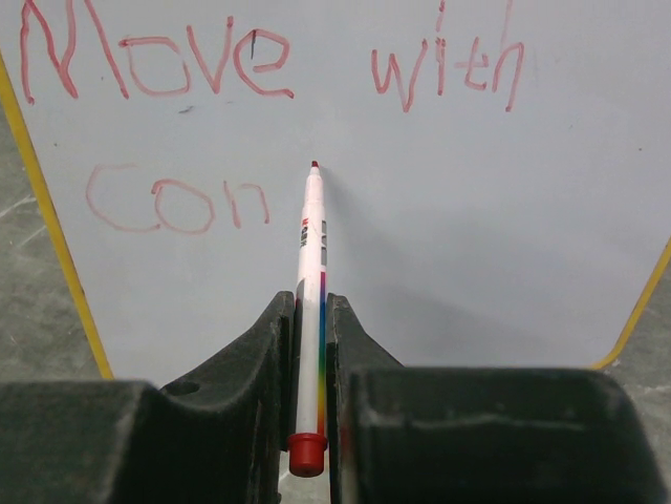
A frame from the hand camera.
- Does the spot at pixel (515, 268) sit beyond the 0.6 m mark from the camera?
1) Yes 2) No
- 2)
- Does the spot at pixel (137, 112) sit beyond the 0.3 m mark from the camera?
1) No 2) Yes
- 1)
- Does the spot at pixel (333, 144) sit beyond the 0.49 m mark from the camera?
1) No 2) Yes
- 1)
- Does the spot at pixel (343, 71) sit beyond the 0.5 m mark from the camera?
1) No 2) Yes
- 1)
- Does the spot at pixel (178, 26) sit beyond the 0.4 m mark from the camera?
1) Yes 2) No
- 2)
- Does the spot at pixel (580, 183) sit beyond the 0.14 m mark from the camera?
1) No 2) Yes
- 2)
